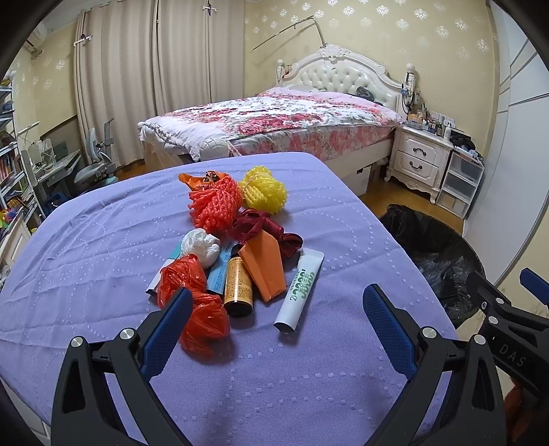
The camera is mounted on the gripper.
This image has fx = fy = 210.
Need to know if the spot at x=269, y=234 is further from the camera than the spot at x=392, y=392. Answer yes or no.
=> yes
Which is the far one, the spot at x=184, y=368 or the spot at x=456, y=229?
=> the spot at x=456, y=229
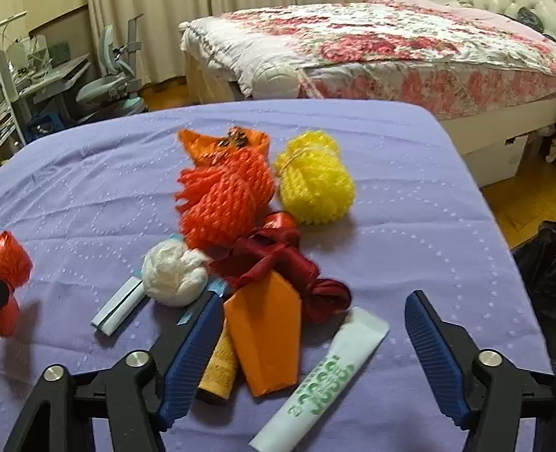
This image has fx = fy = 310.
Need to know if the spot at x=403, y=265 is further from the camera than the spot at x=501, y=164. Answer yes or no.
=> no
Which is the far one, the spot at x=289, y=17 or the spot at x=53, y=160?
=> the spot at x=289, y=17
